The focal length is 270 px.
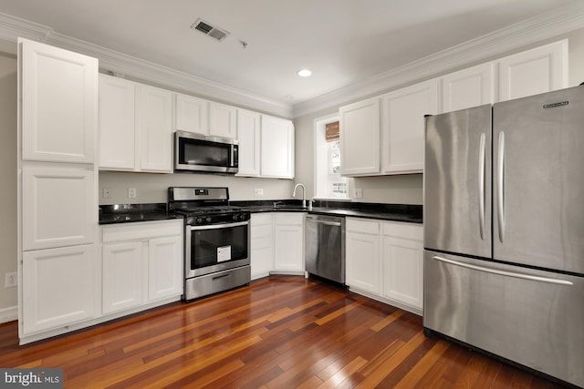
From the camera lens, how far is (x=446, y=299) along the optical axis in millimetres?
2107

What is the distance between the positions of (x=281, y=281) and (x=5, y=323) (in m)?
2.66

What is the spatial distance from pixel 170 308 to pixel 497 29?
13.6 feet

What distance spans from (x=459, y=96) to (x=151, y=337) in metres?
3.43

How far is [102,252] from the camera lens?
7.75 ft

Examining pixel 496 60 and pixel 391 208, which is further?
pixel 391 208

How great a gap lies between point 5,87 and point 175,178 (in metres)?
1.67

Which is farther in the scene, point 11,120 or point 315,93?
point 315,93

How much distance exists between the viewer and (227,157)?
141 inches

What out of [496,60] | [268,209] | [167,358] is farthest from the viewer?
[268,209]

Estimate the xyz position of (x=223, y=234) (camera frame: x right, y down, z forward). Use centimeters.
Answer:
(-81, 47, 316)

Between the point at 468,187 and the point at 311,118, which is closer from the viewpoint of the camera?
the point at 468,187

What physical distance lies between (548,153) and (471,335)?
1359mm

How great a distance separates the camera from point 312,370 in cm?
180

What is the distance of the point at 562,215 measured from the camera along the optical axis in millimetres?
1621

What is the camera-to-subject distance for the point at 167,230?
9.03 feet

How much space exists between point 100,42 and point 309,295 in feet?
11.2

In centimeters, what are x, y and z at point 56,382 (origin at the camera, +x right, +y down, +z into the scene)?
(-148, 118, 168)

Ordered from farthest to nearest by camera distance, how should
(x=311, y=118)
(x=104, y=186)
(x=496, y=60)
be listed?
(x=311, y=118), (x=104, y=186), (x=496, y=60)

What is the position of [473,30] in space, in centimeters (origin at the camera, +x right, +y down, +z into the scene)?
(168, -152, 248)

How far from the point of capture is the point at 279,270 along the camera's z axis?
3.72 m

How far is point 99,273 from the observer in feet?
7.69

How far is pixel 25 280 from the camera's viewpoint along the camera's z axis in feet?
6.62
